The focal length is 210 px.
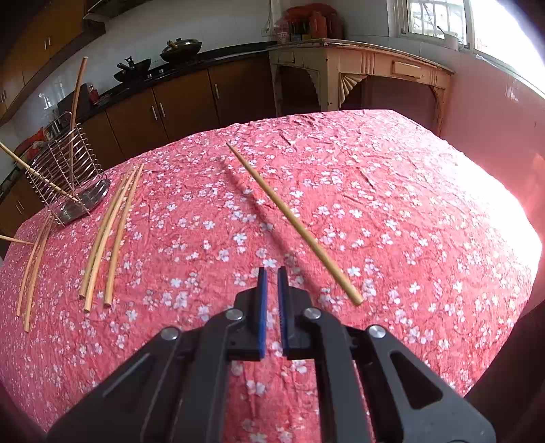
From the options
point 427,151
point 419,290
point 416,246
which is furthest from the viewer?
point 427,151

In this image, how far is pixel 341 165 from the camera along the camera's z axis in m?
0.257

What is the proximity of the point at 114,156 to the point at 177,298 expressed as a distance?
1.589 meters

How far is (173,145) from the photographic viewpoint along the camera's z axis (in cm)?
35.4

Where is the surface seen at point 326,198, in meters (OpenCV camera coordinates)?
(0.057, -0.025, 0.212)

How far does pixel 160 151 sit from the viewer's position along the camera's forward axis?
34.5 cm

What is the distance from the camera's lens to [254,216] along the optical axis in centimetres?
20.2

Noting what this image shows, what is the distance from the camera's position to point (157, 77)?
0.982 meters

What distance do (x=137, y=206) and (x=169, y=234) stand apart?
0.092m

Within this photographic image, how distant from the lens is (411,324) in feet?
0.379

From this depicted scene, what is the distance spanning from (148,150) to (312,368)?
5.232 ft

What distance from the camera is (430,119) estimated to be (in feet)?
2.737

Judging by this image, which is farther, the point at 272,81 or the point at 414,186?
the point at 272,81

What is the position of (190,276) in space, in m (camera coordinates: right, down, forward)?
(-0.068, 0.045, 0.161)

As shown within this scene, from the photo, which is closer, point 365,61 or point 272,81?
point 365,61

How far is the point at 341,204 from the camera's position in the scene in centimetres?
20.4
